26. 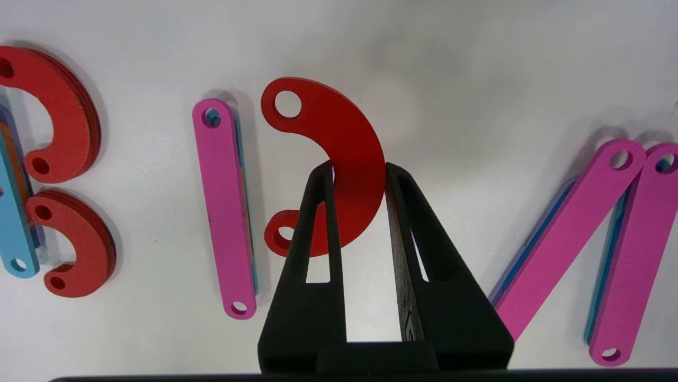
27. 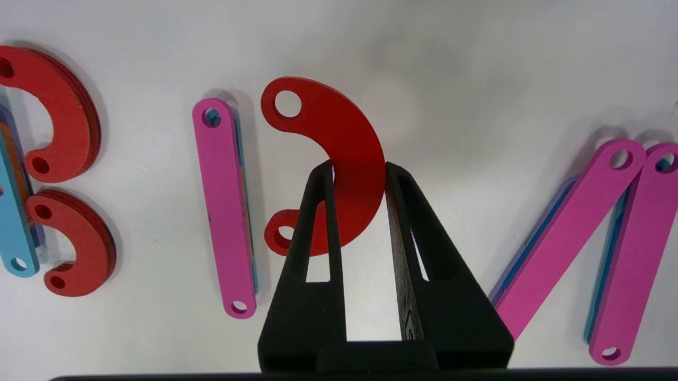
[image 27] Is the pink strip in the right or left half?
Left
